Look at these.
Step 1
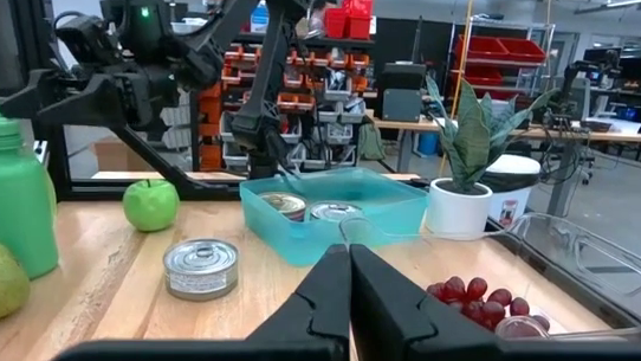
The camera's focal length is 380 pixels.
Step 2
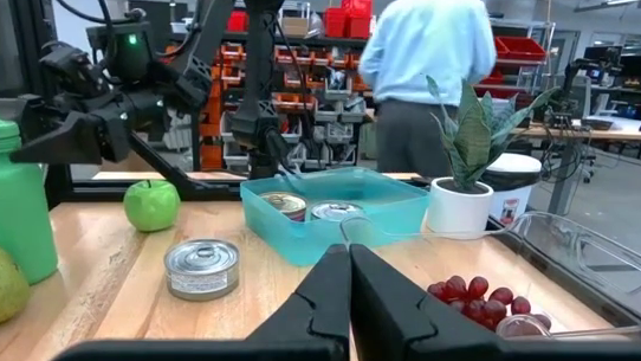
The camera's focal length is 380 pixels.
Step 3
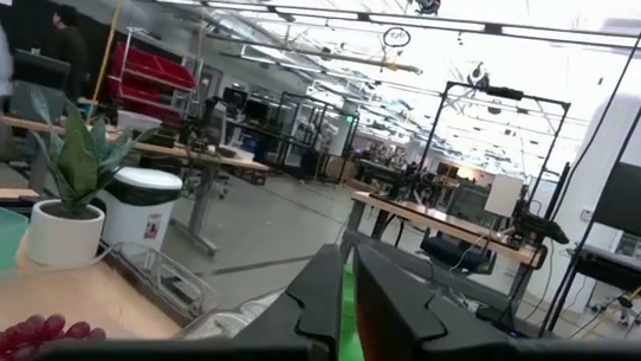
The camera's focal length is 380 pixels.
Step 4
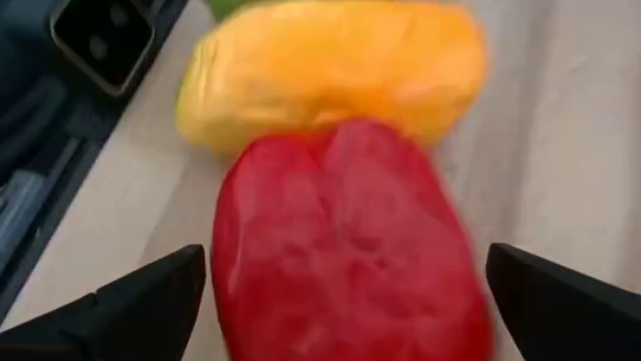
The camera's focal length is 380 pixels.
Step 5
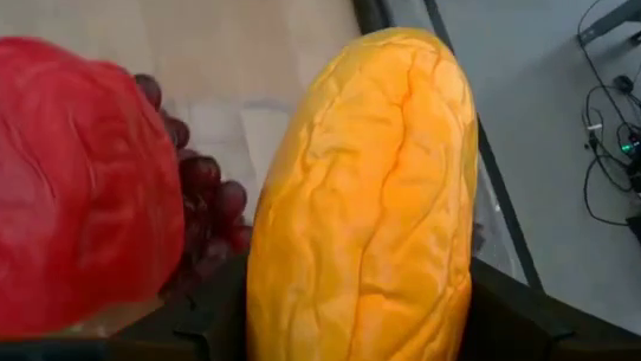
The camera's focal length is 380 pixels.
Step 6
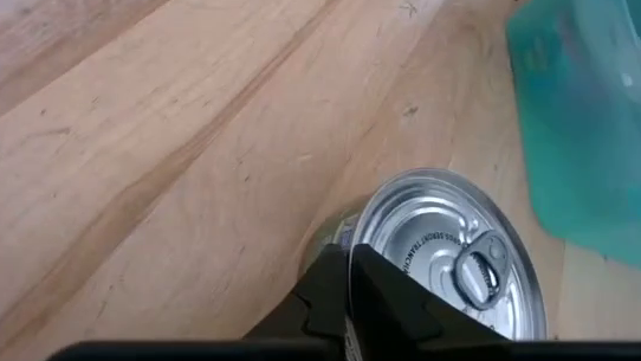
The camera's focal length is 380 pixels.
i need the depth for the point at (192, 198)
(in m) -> 0.11 meters or so.
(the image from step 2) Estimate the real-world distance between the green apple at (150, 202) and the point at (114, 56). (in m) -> Best guess: 0.20 meters.
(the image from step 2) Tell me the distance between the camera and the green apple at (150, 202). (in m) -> Roughly 0.54 meters from the viewpoint.
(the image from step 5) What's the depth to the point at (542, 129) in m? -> Close to 1.80 meters.
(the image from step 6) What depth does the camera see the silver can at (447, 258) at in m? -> Roughly 0.12 meters from the viewpoint.
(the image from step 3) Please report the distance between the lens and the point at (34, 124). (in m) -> I'd say 1.83 meters.
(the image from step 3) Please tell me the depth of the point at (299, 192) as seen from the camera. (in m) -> The depth is 5.51 meters.
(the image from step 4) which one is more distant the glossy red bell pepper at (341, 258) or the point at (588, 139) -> The point at (588, 139) sits farther back.
